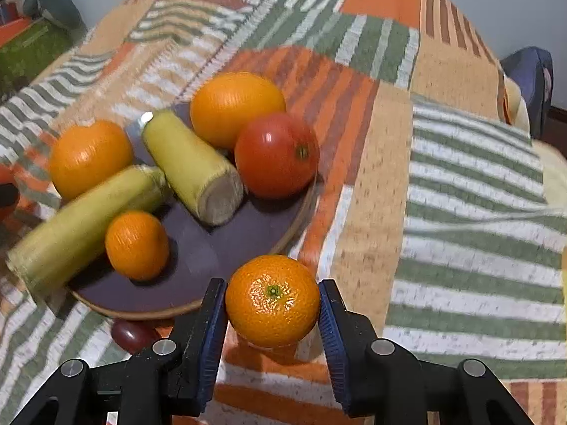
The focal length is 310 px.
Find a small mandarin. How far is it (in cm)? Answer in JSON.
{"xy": [273, 300], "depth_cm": 10.1}
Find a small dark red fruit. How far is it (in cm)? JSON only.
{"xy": [133, 335], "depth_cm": 13.5}
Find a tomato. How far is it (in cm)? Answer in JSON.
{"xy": [277, 155], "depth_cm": 15.4}
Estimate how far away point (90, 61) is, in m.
0.38
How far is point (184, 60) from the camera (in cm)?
30.0
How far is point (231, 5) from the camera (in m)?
0.39
